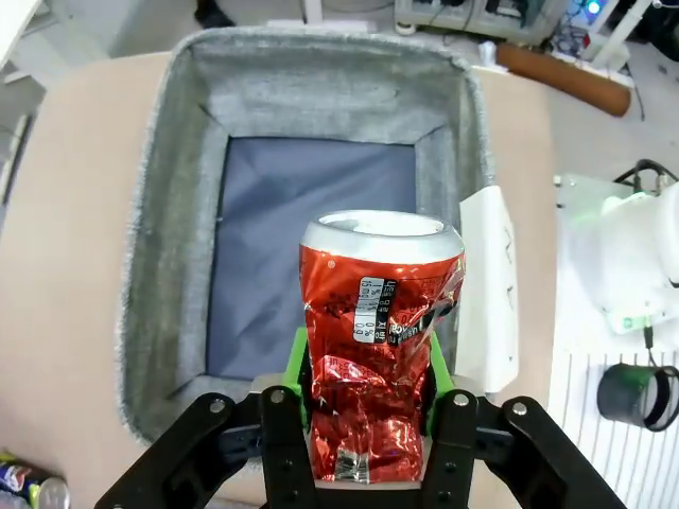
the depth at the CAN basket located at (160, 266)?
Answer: approx. 0.245 m
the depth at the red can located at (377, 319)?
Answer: approx. 0.100 m
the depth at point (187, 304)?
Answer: approx. 0.283 m
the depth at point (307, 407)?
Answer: approx. 0.114 m
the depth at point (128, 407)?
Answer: approx. 0.192 m
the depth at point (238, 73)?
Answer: approx. 0.276 m
